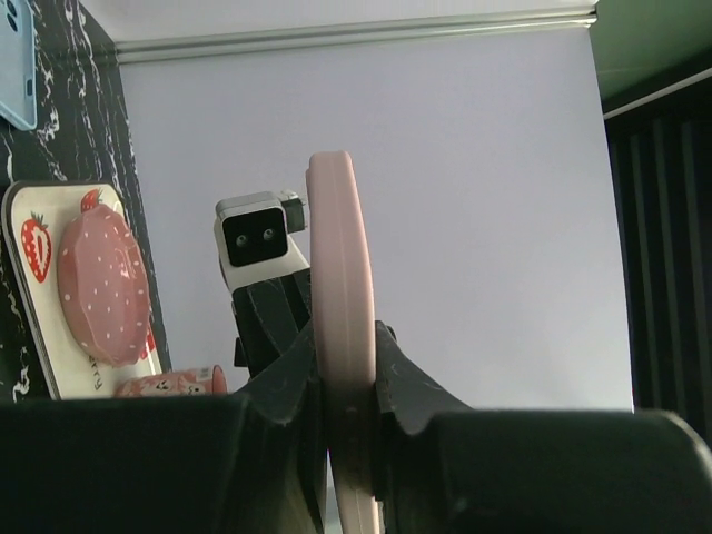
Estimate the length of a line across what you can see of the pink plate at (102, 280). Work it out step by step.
Physical span ≈ 17.7 cm
Edge pixels: (94, 208), (111, 364)
Span in the image = √((111 − 94)² + (364 − 208)²) = 157 px
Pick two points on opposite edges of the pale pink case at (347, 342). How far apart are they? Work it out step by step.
Physical span ≈ 1.2 cm
Edge pixels: (316, 344), (374, 341)
Span in the image = √((374 − 316)² + (344 − 341)²) = 58 px
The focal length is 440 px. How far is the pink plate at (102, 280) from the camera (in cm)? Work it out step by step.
Distance from the camera = focal length × physical span / span in the image = 440 × 17.7 / 157 = 49.6 cm
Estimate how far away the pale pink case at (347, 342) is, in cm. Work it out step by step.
Distance from the camera = focal length × physical span / span in the image = 440 × 1.2 / 58 = 9.1 cm
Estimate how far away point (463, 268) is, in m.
0.889
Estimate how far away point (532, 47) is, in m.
0.893
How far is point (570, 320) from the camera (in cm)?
92.0
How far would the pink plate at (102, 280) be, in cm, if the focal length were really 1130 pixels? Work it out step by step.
Distance from the camera = focal length × physical span / span in the image = 1130 × 17.7 / 157 = 127.4 cm
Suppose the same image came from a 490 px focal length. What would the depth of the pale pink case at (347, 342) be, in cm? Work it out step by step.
Distance from the camera = focal length × physical span / span in the image = 490 × 1.2 / 58 = 10.1 cm
